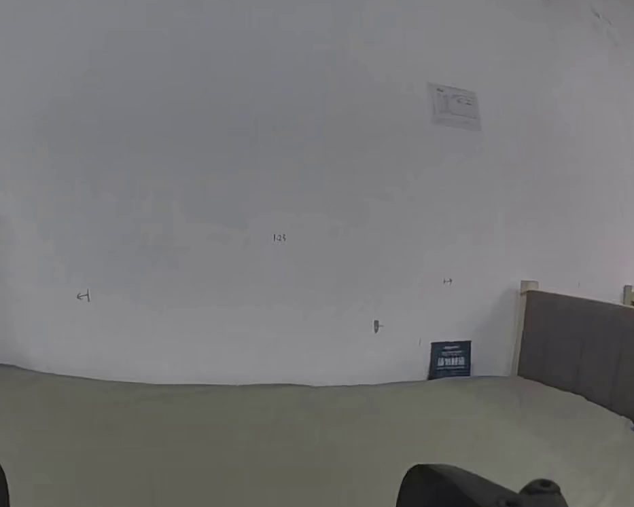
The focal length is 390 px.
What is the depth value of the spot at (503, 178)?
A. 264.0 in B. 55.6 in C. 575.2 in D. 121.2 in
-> B
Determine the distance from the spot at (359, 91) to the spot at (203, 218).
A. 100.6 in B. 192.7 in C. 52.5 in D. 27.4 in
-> D
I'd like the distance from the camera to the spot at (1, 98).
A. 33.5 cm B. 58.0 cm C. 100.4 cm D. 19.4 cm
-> C
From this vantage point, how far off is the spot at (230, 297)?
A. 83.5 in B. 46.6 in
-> B
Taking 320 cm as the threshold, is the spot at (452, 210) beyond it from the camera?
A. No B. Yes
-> A
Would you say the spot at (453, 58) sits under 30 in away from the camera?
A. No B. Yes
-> A
